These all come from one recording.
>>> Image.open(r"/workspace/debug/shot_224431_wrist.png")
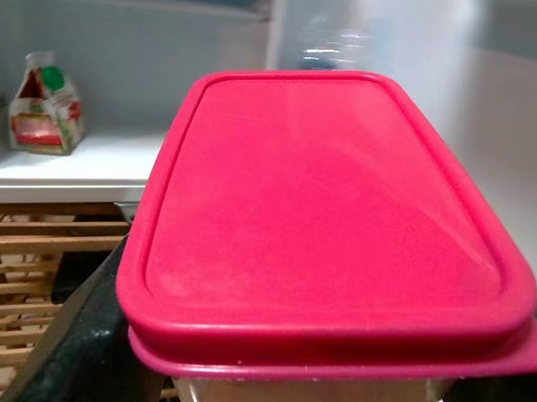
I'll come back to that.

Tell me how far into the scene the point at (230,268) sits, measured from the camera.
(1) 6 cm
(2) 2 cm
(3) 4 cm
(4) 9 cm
1
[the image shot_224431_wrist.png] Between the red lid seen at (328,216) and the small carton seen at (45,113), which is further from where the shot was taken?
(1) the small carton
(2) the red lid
1
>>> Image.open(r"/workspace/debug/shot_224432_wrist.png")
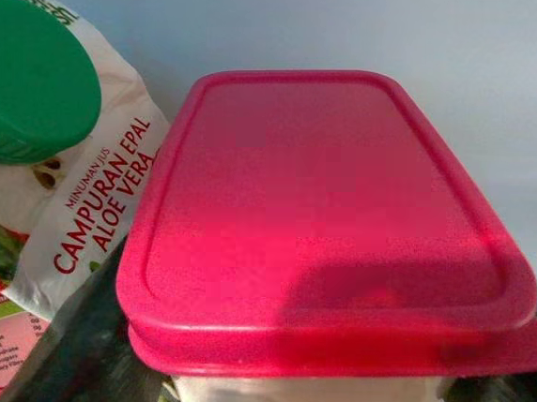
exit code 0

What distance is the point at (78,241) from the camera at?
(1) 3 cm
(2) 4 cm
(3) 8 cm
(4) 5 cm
3
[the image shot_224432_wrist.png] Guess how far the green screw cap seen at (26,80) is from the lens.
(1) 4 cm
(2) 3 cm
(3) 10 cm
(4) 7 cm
4
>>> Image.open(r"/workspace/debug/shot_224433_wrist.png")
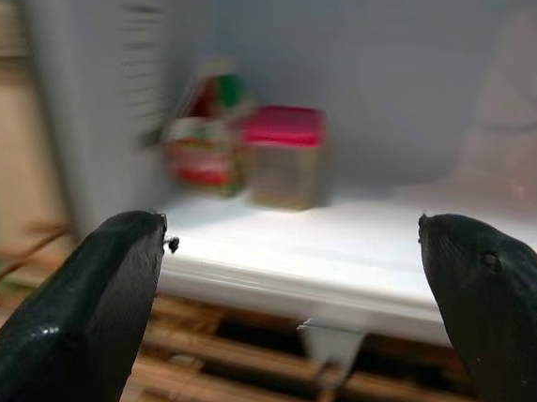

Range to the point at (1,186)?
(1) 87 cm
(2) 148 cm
1
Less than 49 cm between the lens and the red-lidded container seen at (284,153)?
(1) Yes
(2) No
1
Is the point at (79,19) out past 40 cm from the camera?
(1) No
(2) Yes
1
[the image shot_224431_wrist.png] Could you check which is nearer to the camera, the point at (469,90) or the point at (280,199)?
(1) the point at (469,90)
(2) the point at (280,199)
2
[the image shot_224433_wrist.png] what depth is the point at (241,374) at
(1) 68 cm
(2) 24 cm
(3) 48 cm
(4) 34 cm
2
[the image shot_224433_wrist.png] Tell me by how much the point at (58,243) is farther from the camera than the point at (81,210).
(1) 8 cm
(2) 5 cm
1
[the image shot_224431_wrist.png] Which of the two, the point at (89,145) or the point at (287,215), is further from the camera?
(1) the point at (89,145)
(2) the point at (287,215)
1
